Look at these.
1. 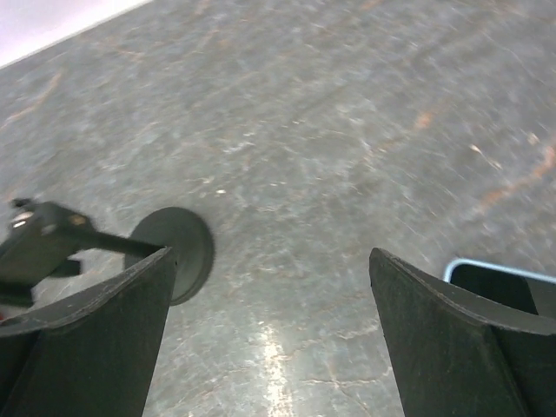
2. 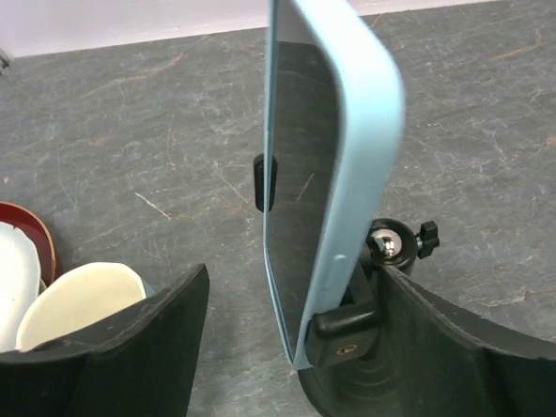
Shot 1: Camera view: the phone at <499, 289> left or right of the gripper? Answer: right
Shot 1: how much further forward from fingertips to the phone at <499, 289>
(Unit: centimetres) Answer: 4.8 cm
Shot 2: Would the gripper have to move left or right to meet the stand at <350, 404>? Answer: right
